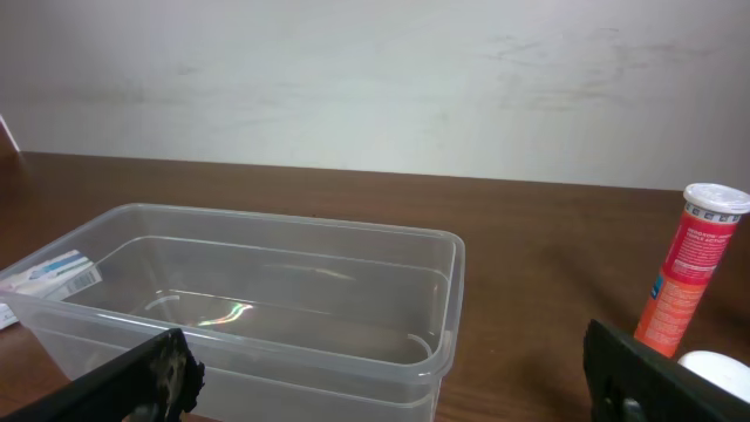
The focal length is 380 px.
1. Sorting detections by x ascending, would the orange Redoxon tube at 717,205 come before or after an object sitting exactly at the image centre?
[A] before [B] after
B
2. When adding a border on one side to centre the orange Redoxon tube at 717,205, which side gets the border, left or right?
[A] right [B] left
A
